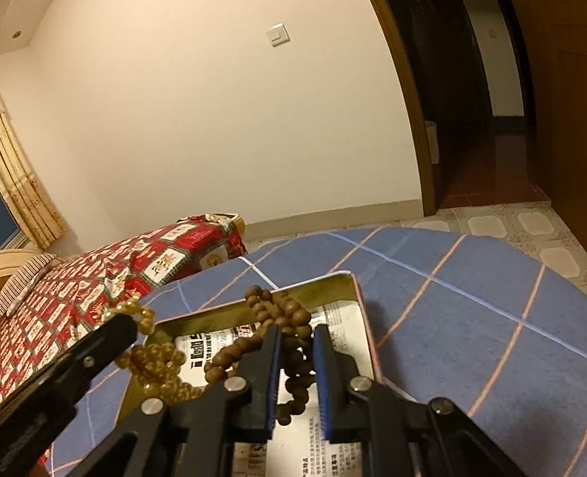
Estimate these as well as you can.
- Say which is nearer to the lens: the spot at pixel (124, 64) or the spot at pixel (271, 393).
- The spot at pixel (271, 393) is closest.
- Say which is nearer to the lens: the spot at pixel (291, 165) or the spot at pixel (410, 98).
- The spot at pixel (410, 98) is closest.
- Say which is nearer to the lens: the spot at pixel (441, 205) or the spot at pixel (219, 188).
- The spot at pixel (441, 205) is closest.
- How far is the spot at pixel (269, 162) from where the picture was taken?
- Estimated at 1.35 metres.
- how far apart the spot at pixel (269, 162) and the spot at pixel (441, 205)
- That's roughly 0.95 metres.
- Please estimate how far the spot at pixel (219, 188) lies from the spot at pixel (271, 393).
- About 1.54 metres apart.
- If I drew a straight line from the spot at pixel (124, 64) to the spot at pixel (410, 98), how long would it be?
- Roughly 1.58 metres.
